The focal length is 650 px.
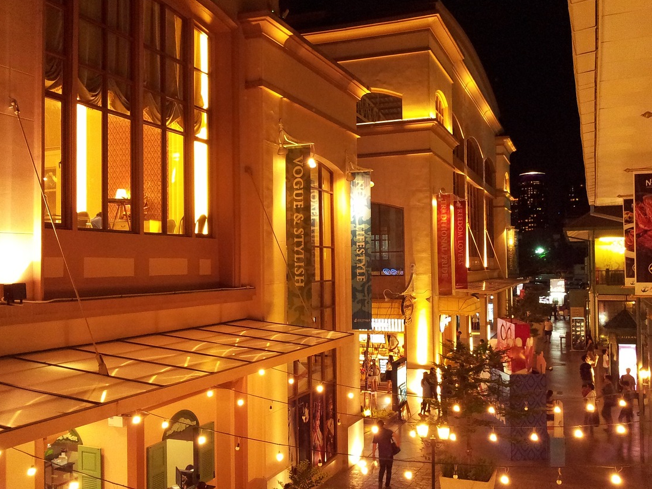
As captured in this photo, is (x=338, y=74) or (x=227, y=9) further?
(x=338, y=74)

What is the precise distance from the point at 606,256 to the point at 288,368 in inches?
1070

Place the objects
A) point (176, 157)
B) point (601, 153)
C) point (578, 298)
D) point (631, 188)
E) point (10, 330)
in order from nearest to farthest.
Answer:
point (10, 330) → point (176, 157) → point (601, 153) → point (631, 188) → point (578, 298)

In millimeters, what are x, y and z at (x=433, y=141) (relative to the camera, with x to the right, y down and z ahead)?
(4204, -4055, 25359)

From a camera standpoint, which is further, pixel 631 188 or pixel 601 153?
pixel 631 188

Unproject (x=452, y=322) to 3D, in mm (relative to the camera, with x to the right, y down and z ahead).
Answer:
(5782, 3546, 29431)

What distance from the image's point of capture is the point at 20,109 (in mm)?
8179

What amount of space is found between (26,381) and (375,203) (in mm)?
19803

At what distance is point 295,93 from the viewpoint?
14.8 meters

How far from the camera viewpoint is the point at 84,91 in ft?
31.7

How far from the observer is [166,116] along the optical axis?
11.6m

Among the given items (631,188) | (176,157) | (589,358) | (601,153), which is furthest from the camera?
(589,358)

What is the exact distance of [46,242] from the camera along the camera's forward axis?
8.77 meters

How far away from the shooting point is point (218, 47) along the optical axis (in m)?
13.2

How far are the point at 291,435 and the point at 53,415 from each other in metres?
8.77

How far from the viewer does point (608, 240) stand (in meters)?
36.3

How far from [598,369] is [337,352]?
52.9 feet

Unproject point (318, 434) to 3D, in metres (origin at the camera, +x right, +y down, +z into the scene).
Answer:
(-0.17, 4.64, 15.78)

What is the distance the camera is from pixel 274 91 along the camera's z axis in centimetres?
1357

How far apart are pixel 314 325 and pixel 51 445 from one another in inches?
247

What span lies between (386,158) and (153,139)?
15.4m

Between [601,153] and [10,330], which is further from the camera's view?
[601,153]

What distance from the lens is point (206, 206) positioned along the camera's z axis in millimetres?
12885
